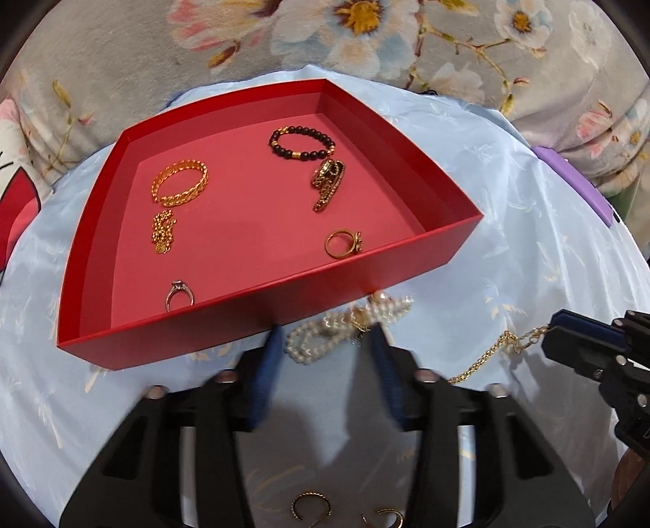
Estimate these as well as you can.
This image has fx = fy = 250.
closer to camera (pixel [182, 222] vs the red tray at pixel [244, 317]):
the red tray at pixel [244, 317]
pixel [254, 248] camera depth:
6.2 inches
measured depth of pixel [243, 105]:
8.9 inches
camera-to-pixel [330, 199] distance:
7.2 inches
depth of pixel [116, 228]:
6.0 inches
